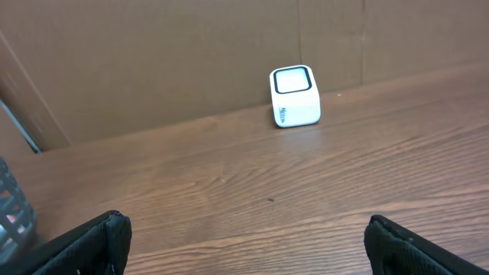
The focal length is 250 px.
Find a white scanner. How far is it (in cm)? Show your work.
Position in the image: (296, 101)
Edge pixels: (272, 99), (318, 92)
Size in pixels = sqrt((318 - 272)^2 + (99 - 92)^2) = 47 px
Actual size: about 8.9 cm
Depth = focal length * actual size / size in pixels = 250 * 8.9 / 47 = 47.3 cm
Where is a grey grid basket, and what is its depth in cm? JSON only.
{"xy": [17, 214], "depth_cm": 30.0}
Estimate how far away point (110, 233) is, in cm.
8.6
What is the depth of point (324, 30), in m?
0.560
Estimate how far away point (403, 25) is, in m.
0.559
